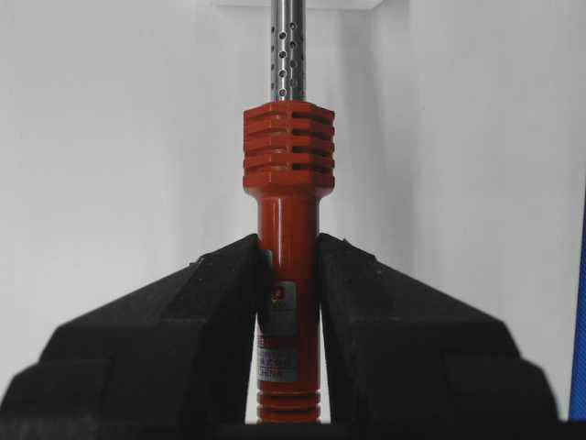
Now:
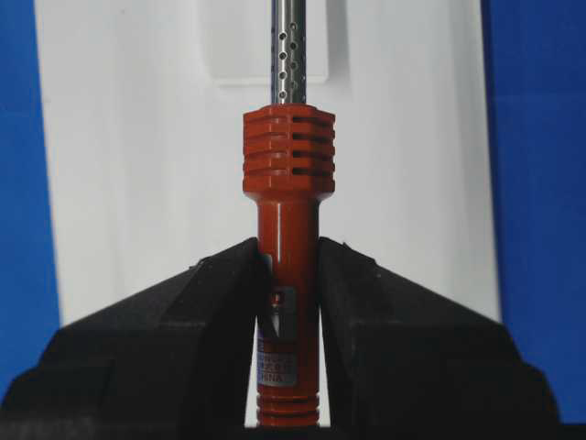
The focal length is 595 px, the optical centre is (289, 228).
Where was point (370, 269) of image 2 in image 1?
on the gripper
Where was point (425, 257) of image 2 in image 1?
[486, 259]
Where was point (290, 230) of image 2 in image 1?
moved
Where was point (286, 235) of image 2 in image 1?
moved
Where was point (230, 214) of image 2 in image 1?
[221, 192]
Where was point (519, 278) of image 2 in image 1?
out of view
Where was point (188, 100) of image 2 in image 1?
[165, 22]
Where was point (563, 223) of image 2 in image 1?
out of view
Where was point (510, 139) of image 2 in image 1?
out of view
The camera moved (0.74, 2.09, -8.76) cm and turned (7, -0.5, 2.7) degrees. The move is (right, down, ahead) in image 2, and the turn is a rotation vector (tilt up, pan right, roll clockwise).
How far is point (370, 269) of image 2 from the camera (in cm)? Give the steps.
Match in image 1: it moves with the camera, so can't triangulate
Depth by eye ≈ 11.4 cm
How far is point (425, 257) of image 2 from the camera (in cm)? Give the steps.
Match in image 1: (486, 259)
Lens distortion: small
With the camera's turn undone = (486, 259) rotated by (-7, 0.5, -2.7) degrees = (497, 323)
Parallax in x = 497 − 425 = 72 px
Pixels from centre = 497 − 289 = 208 px
Depth = (focal length × move right − pixels from centre × move ahead) / parallax = (595 × 0.74 − 208 × (-8.76)) / 72 = (440.3 − (-1822.08)) / 72 = 2262.38 / 72 = 31.4 cm
